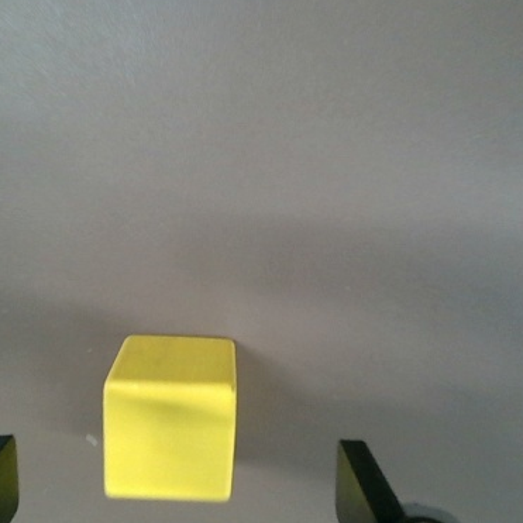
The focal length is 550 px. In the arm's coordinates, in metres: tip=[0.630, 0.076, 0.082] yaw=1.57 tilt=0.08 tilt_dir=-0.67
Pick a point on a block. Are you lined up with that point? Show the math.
Block: pixel (168, 385)
Going straight down, the gripper lands at: (193, 393)
Offset right in the image ≈ -0.010 m
Offset up in the image ≈ 0.003 m
Image right, in the arm's axes = (cos(yaw), sin(yaw)) = (cos(1.57), sin(1.57)) = (0.001, 1.000)
Image up, in the arm's axes = (-sin(yaw), cos(yaw)) = (-1.000, 0.001)
Move = offset right × image right + offset up × image up = -0.010 × (0.001, 1.000) + 0.003 × (-1.000, 0.001) = (-0.003, -0.010) m
Target = tip + move = (0.630, 0.076) + (-0.003, -0.010) = (0.627, 0.066) m
Distance to move = √((-0.003)² + (-0.010)²) = 0.010 m
Lined up (within 0.02 m)? 0.010 < 0.02, so yes
